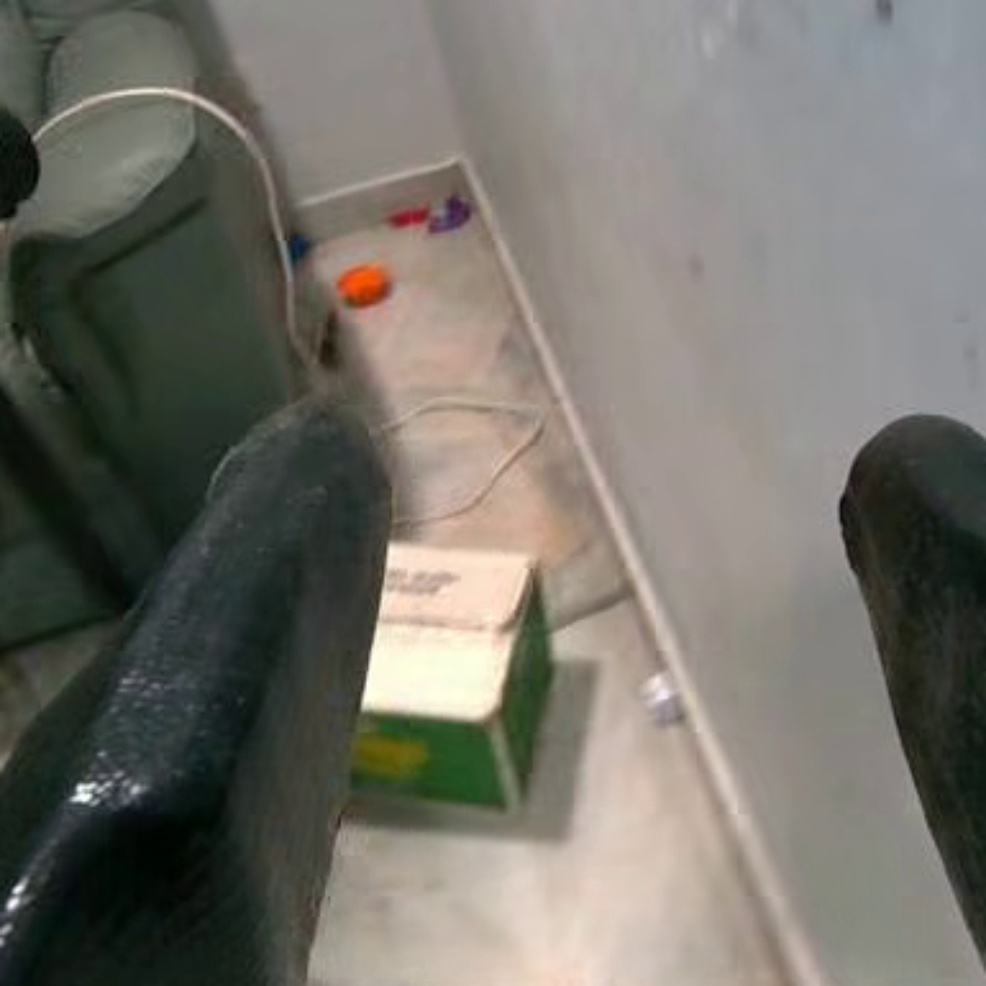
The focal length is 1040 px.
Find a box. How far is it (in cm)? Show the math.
Pixel: (457, 687)
Edges: (437, 798), (481, 551)
Apparent size = √((481 − 437)² + (798 − 551)²) = 251 px
Real size ≈ 22.5 cm
Distance = focal length × real size ÷ apparent size = 1040 × 22.5 ÷ 251 = 93.2 cm
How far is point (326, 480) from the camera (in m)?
0.08
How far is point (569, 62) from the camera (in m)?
0.66
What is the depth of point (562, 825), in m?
0.93
